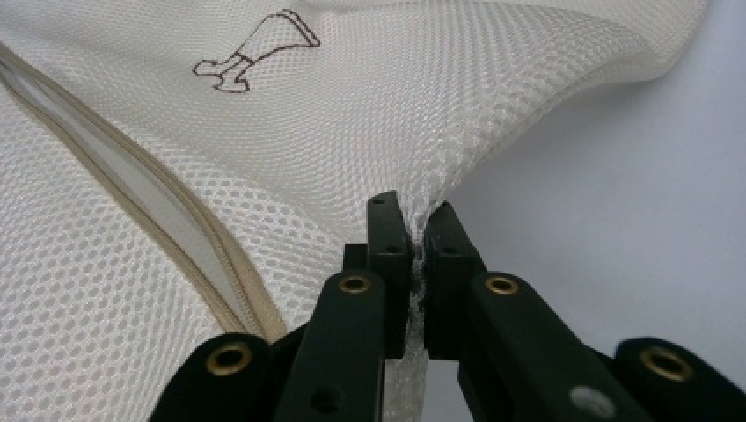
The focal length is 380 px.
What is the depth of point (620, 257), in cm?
17.0
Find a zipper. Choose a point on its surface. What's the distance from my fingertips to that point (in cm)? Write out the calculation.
Where the fingertips would meet: pixel (402, 233), depth ≈ 11.2 cm
Zipper: pixel (159, 201), depth ≈ 15.7 cm
Forward = object depth - fingertip depth = 15.7 - 11.2 = 4.5 cm
Right of the fingertips ≈ -9.7 cm
Down from the fingertips ≈ -1.0 cm
Distance = sqrt(forward^2 + right^2 + down^2) = sqrt(4.5^2 + (-9.7)^2 + (-1.0)^2) = 10.7 cm
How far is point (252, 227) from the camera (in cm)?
12.7
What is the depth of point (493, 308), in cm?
6.3
